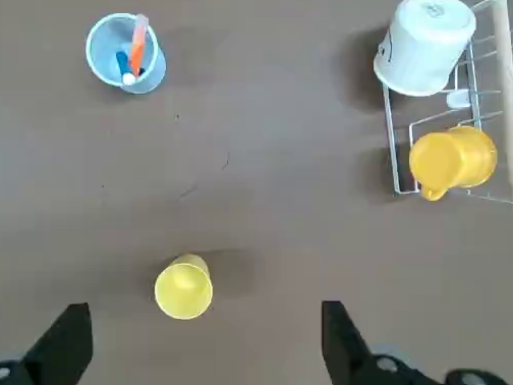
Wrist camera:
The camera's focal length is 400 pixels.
(1) Check the wrist cam and decide if the hand goes up or down to aim at the yellow IKEA cup at [457, 158].
Solution: Up
(2) My fingers vs the yellow IKEA cup at [457, 158]: how far apart, left to right?
Solution: Right: 0.254 metres
(3) How much more forward travel do the fingers need to be level with the yellow IKEA cup at [457, 158]?
Solution: Roughly 0.277 metres
